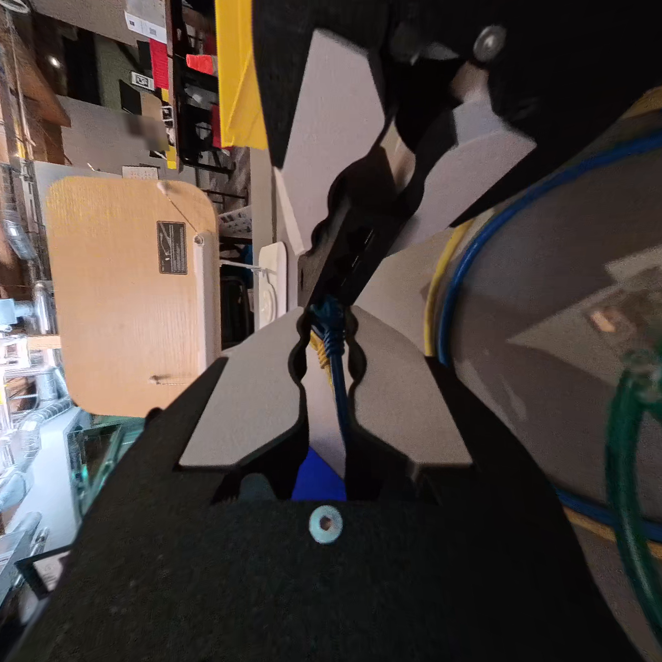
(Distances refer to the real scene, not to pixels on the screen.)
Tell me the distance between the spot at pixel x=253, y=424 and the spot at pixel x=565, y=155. 12.0 cm.
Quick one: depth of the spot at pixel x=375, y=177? 11.2 cm.
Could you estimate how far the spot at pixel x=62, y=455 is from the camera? 410.7 cm.
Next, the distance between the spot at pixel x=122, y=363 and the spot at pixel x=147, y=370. 3.7 cm.
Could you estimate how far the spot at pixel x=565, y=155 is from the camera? 8.4 cm.
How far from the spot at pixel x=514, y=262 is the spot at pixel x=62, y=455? 597.7 cm.
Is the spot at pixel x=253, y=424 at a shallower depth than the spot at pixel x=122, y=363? Yes.
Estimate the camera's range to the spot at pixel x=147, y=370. 41.7 cm.
